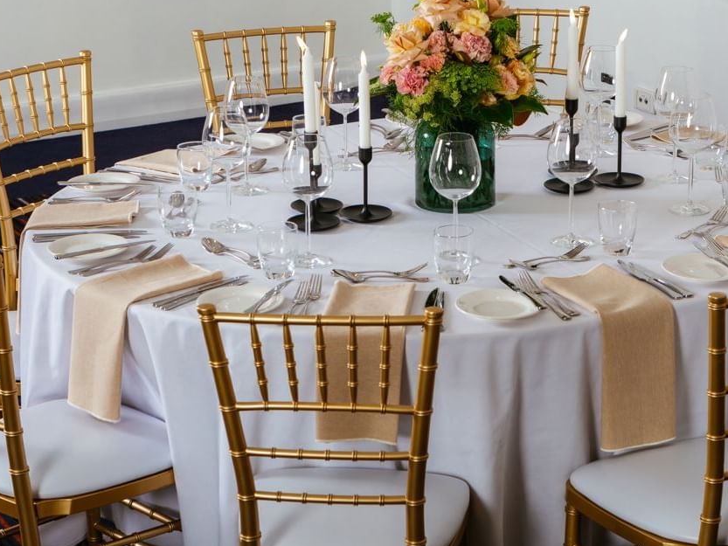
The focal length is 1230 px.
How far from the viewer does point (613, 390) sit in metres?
2.33

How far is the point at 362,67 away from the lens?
2681 millimetres

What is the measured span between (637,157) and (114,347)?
5.10ft

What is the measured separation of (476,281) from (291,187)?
2.59 feet

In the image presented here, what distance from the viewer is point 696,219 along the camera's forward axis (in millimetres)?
2805

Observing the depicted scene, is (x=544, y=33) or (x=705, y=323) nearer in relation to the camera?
(x=705, y=323)

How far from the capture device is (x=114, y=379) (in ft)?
8.01

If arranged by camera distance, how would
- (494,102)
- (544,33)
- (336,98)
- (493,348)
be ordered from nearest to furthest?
1. (493,348)
2. (494,102)
3. (336,98)
4. (544,33)

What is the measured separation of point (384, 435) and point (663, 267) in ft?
2.30

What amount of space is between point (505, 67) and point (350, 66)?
0.56m

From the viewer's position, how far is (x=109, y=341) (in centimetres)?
243

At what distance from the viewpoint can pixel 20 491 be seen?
2.34 m

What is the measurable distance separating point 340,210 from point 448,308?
0.65m

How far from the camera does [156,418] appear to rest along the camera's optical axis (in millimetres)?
2563

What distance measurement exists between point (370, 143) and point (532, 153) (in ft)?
2.46

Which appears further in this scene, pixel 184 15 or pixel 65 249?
pixel 184 15

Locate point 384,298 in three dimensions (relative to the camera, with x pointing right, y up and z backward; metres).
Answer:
(0.04, -0.05, -2.41)

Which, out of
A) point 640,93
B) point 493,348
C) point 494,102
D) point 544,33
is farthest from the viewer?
point 544,33

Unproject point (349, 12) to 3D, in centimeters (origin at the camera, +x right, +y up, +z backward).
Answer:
(-8, 150, -711)

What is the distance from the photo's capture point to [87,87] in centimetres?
374

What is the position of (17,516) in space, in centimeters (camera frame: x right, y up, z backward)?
(-66, -46, -238)

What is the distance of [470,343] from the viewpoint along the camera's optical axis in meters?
2.23
